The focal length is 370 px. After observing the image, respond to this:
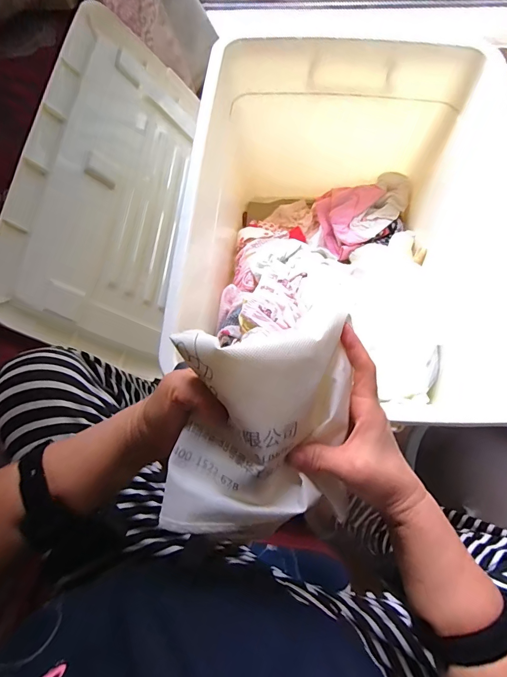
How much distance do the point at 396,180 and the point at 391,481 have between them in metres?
0.847

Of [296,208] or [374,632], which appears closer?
[374,632]

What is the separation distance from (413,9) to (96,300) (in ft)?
4.032

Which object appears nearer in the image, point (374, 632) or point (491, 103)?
point (374, 632)

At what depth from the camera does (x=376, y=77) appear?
0.715 meters

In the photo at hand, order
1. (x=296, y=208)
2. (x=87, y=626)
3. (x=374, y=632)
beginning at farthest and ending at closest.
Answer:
(x=296, y=208)
(x=374, y=632)
(x=87, y=626)

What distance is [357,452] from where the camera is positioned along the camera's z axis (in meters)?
0.296

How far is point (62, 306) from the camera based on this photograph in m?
0.619

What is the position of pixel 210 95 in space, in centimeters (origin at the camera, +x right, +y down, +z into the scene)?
(-7.2, -40.7, 62.6)

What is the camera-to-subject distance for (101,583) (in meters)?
0.291

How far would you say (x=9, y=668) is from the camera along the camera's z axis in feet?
0.699

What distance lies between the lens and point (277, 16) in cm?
109.9

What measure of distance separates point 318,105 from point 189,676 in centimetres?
90.4

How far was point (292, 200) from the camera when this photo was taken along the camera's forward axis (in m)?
1.013

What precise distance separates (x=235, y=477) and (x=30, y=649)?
0.161m

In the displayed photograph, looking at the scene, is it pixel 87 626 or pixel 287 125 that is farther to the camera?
pixel 287 125

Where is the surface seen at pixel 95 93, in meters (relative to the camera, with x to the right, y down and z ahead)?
(-0.294, -0.455, 0.692)

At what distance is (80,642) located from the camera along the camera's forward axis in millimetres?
231

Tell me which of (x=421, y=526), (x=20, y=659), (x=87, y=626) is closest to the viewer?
(x=20, y=659)

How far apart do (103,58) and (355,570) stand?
106.4 centimetres

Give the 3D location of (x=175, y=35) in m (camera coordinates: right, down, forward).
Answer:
(-0.180, -0.697, 0.858)

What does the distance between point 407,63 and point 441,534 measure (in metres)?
0.780

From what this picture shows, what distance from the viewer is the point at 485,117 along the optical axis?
27.69 inches
